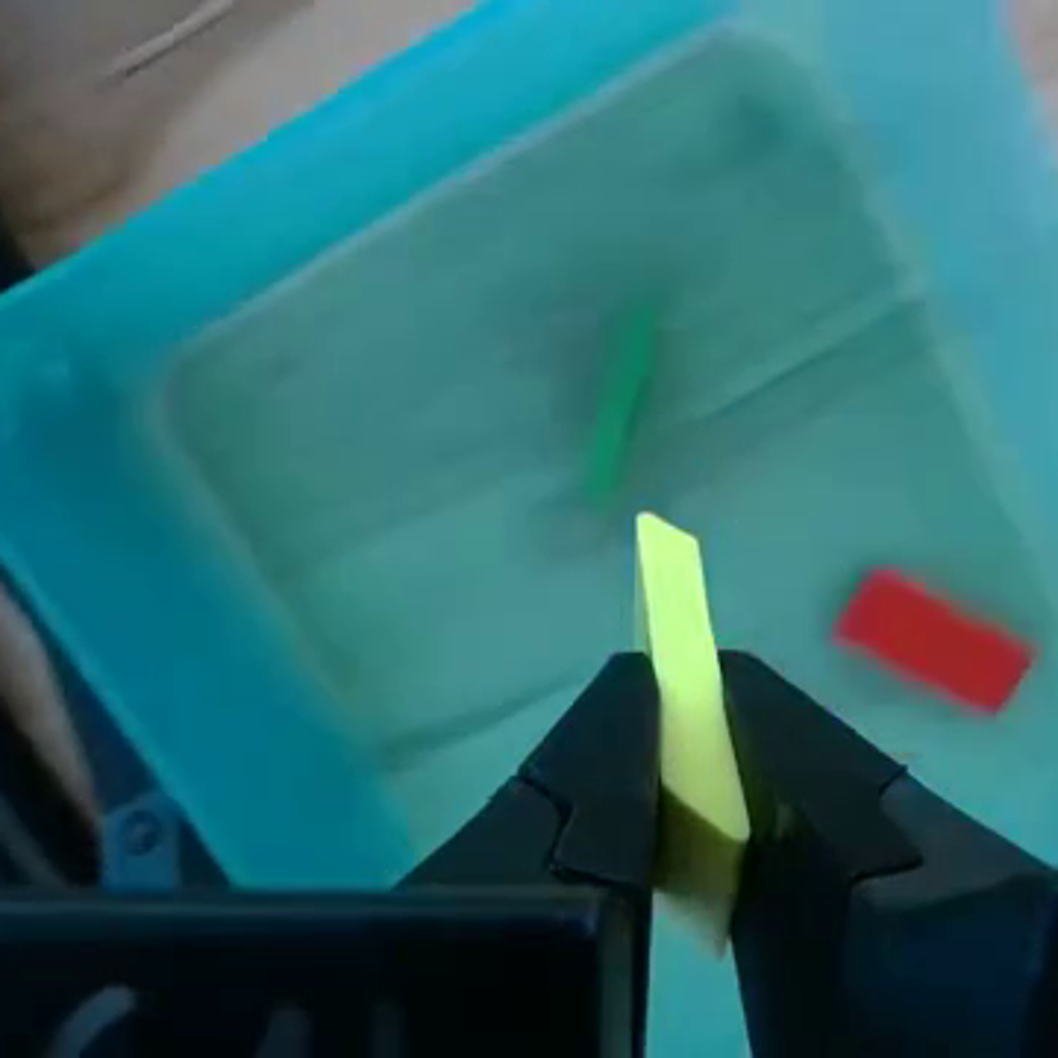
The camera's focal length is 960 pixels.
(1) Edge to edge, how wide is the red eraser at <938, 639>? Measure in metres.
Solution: 0.023 meters
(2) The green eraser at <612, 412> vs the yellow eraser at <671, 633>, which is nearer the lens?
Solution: the yellow eraser
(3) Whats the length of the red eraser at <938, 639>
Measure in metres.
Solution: 0.049 meters
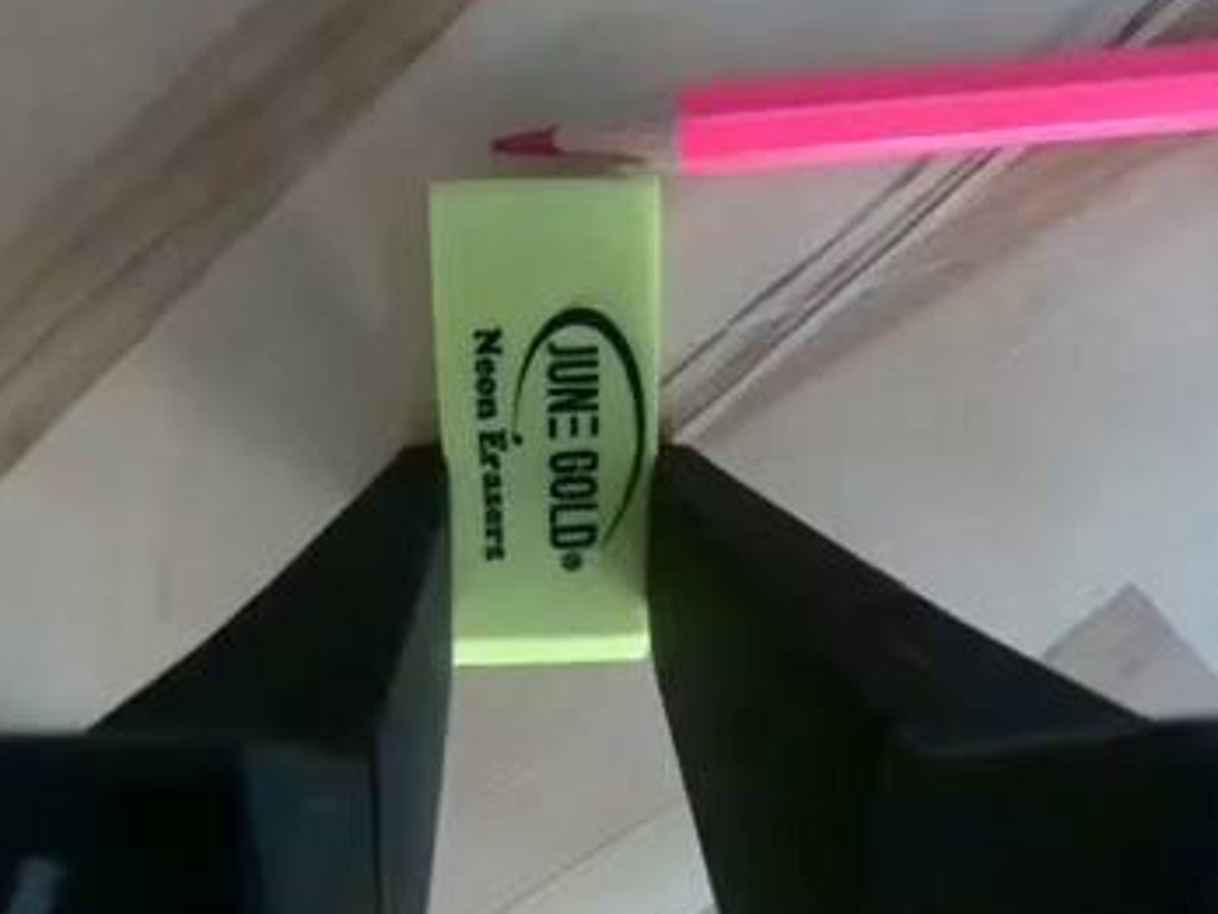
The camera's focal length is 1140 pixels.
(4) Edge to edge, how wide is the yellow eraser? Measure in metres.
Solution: 0.018 meters
